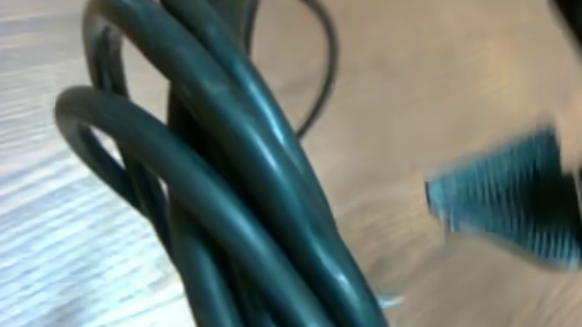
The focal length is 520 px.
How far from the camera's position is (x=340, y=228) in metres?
0.42

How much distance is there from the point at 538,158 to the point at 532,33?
0.49 m

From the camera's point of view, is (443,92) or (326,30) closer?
(326,30)

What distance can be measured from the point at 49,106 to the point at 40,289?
124 millimetres

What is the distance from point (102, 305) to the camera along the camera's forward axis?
13.11 inches

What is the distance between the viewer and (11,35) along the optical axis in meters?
0.38

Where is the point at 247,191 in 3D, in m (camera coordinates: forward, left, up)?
(0.068, 0.005, -0.004)

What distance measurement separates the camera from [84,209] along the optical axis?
352 mm

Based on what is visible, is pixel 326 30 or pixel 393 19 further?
pixel 393 19

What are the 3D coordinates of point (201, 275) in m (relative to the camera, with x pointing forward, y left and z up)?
(0.068, 0.011, -0.015)

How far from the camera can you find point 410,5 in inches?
22.09

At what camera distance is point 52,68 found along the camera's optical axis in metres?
0.38

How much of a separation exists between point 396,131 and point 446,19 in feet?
0.60

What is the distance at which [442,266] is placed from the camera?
0.44 metres

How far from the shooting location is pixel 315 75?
470 millimetres

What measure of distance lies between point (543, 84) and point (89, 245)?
1.745 feet

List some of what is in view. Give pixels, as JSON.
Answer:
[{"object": "cables", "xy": [249, 204]}]

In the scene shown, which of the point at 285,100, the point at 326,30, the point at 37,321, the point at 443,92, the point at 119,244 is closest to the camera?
the point at 37,321
